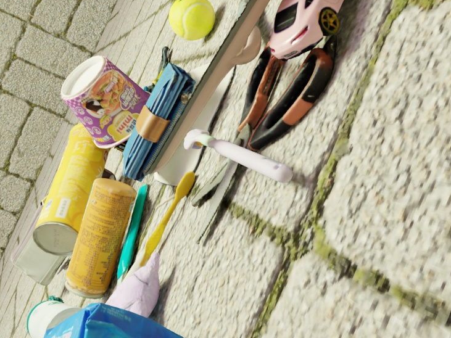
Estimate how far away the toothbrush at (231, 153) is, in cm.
47.6
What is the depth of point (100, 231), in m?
0.701
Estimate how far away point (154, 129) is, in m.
0.643
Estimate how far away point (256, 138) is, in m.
0.489
